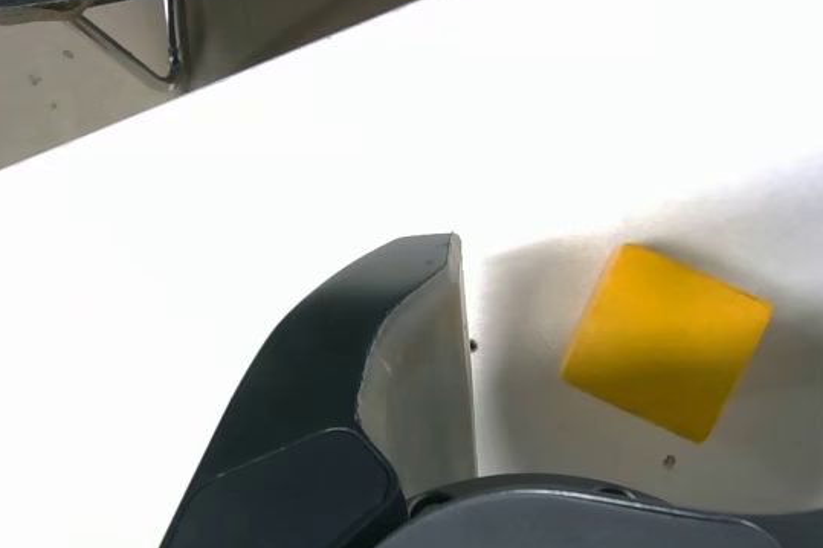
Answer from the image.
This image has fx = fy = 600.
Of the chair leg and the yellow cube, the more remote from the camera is the chair leg.
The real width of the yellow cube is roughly 1.7in.
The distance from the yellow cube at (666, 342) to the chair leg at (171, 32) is 42.4in.
